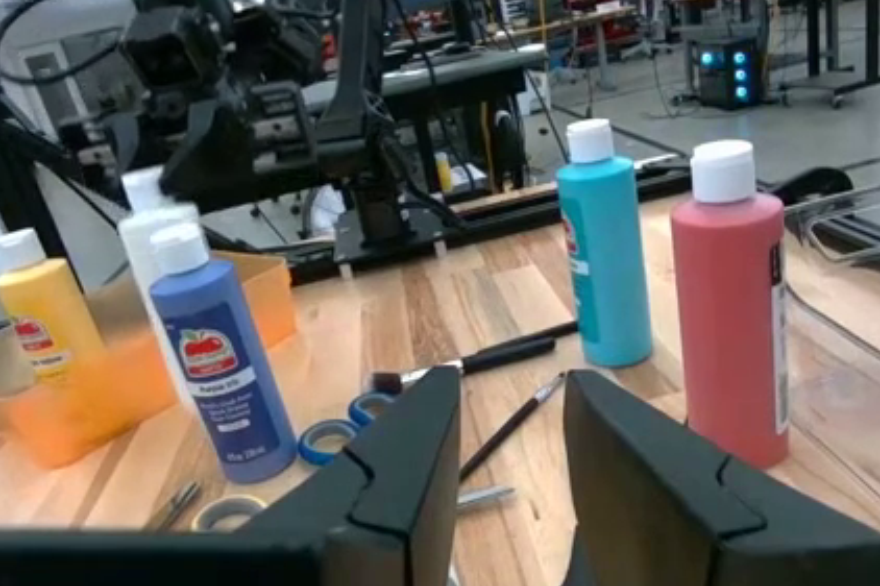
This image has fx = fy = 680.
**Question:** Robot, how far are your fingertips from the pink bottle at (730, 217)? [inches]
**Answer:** 8.8 in in a straight line.

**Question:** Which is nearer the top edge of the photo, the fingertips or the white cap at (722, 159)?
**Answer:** The white cap at (722, 159) is closer to the top edge than the fingertips.

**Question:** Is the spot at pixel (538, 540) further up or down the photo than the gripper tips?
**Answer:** The spot at pixel (538, 540) is further down in the photo.

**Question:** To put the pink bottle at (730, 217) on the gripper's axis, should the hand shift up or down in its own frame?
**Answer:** The gripper should go down.

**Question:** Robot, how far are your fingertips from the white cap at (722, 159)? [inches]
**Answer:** 9.1 in in a straight line.

